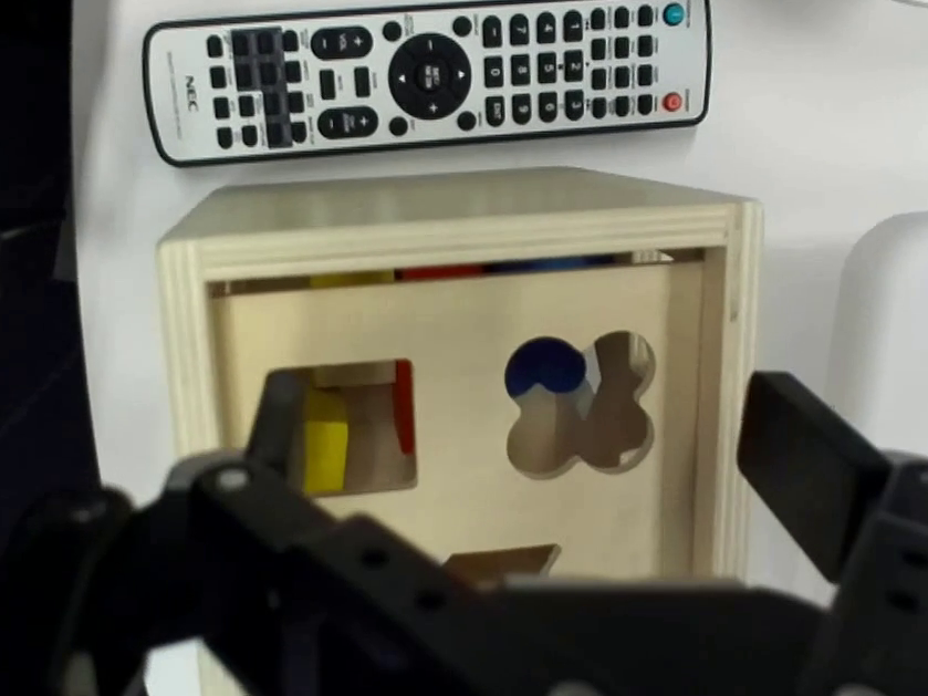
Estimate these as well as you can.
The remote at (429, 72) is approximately 5 cm in width.
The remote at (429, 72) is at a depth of 28 cm.
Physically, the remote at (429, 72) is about 20 cm in length.
